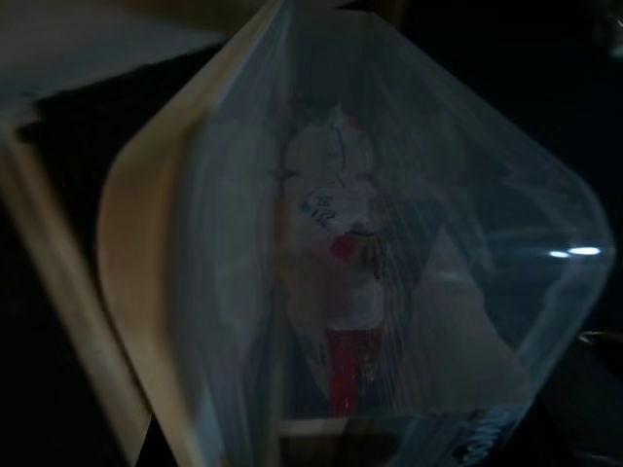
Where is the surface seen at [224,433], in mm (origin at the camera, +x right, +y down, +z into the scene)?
(-24, 54, 105)

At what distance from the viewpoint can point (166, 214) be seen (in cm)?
8.0

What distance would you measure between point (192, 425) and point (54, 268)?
0.58m

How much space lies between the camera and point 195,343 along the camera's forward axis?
0.300 ft

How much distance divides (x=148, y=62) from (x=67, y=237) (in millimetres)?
267

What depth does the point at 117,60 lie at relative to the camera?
53.0cm

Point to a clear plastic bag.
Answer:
[390,242]

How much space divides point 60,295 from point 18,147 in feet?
0.69

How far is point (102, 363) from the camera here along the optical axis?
1.874 feet

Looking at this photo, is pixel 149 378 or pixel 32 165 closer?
pixel 149 378

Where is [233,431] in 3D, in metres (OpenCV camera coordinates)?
(-0.023, 0.056, 0.111)

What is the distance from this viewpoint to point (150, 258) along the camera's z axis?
0.247 feet

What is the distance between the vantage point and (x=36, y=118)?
529 mm

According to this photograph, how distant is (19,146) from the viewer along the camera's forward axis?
1.748 feet

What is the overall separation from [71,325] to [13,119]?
0.29m

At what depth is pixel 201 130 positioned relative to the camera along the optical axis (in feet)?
0.34
